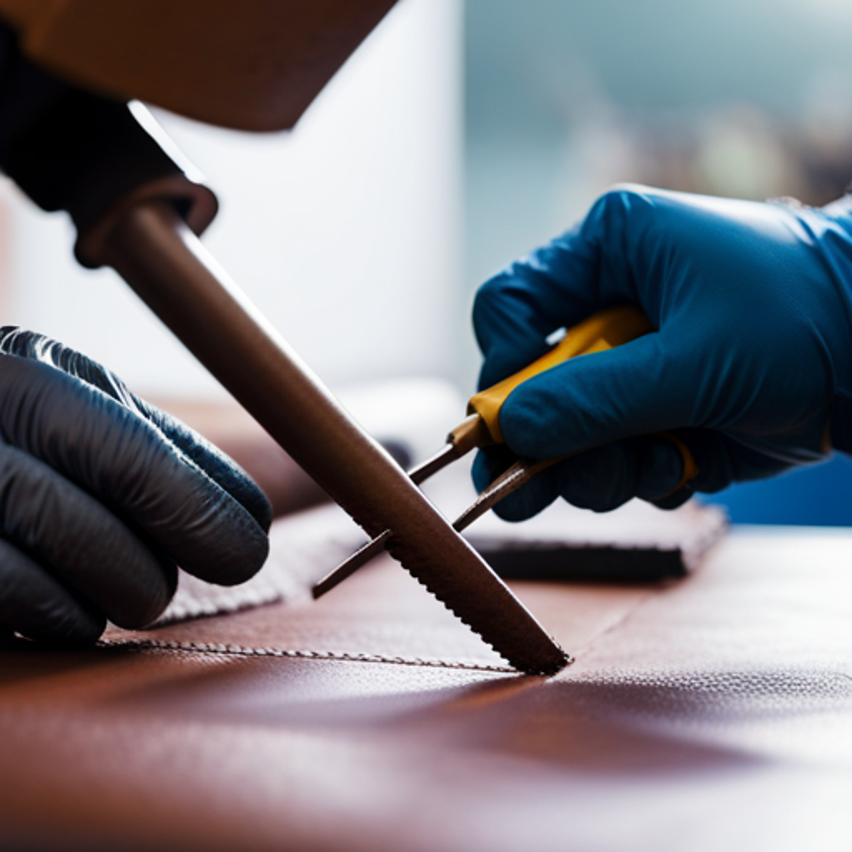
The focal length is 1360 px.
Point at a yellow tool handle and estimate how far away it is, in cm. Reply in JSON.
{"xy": [564, 350], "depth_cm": 41.1}
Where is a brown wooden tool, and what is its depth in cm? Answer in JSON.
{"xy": [310, 421], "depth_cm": 32.3}
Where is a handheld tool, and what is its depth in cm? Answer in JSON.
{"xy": [490, 428], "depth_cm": 38.3}
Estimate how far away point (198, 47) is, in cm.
27.9
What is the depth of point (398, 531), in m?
0.330
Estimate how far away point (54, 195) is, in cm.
31.8
